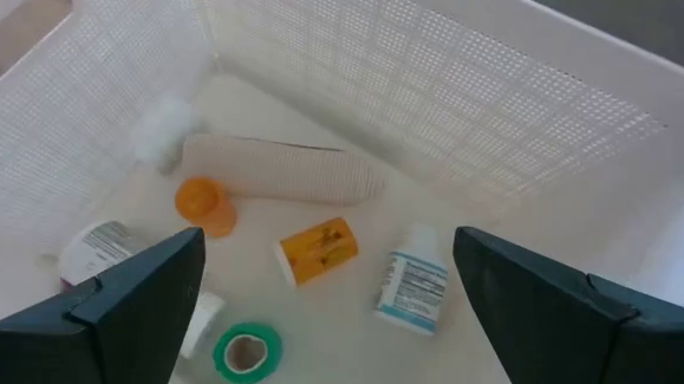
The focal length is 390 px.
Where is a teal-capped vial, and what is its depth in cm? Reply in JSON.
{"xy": [243, 353], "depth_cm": 31.2}
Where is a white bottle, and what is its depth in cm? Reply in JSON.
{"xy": [411, 290], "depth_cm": 32.2}
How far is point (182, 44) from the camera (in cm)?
36.5
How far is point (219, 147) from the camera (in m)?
0.37
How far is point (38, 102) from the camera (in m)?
0.27
